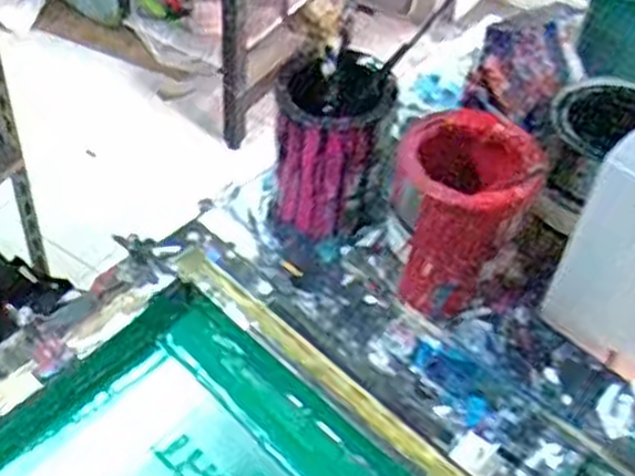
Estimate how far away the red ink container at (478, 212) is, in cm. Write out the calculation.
Opposite edges: (455, 109), (455, 314)
Real size ≈ 17.6 cm
Size in pixels = 314 − 109 = 205 px
Focal length ≈ 870 px
Depth = focal length × real size ÷ size in pixels = 870 × 17.6 ÷ 205 = 74.7 cm
